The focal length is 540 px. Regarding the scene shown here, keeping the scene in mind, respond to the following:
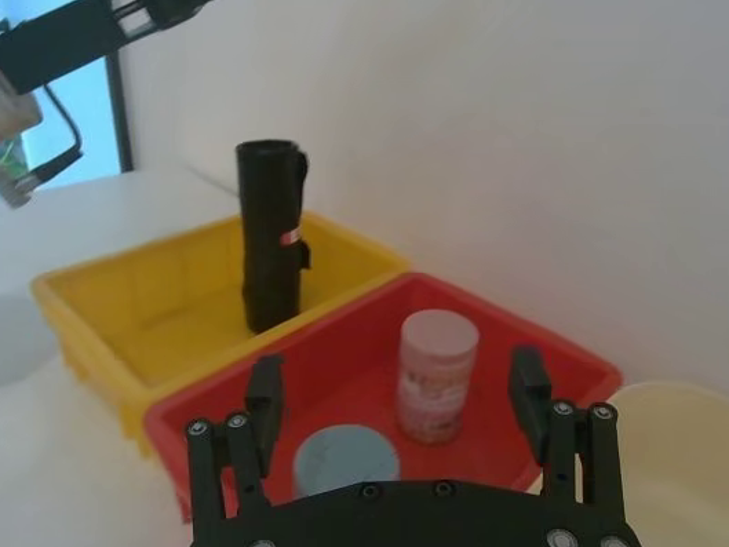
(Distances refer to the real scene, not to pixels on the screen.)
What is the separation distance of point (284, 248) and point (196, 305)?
0.431ft

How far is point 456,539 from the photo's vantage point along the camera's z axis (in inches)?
4.10

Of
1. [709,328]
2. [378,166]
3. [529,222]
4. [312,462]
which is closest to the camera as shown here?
[312,462]

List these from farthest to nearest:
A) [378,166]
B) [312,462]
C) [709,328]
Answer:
[378,166], [709,328], [312,462]

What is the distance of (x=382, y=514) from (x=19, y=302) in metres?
0.493

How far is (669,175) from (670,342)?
11.6 centimetres

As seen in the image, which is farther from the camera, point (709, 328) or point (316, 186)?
point (316, 186)

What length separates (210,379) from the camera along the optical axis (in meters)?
0.314

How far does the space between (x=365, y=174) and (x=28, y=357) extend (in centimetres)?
32.6

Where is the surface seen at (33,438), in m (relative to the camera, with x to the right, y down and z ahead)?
(-0.220, 0.110, 0.365)

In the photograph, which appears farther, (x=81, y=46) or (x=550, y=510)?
(x=81, y=46)

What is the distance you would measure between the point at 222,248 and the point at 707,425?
0.396 m

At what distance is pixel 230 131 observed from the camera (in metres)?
0.667

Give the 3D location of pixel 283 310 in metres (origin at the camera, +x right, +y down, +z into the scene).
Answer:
(-0.066, 0.030, 0.441)

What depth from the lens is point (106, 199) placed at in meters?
0.680

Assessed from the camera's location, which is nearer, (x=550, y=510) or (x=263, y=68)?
(x=550, y=510)

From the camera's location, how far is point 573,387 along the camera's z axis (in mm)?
344

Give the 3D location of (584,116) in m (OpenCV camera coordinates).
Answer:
(0.147, -0.105, 0.356)

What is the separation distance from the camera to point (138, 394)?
12.12 inches

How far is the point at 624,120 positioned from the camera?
33.9 cm

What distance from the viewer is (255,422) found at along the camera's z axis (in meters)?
0.154

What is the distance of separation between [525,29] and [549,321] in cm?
22.0

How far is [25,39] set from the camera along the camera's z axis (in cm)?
25.8
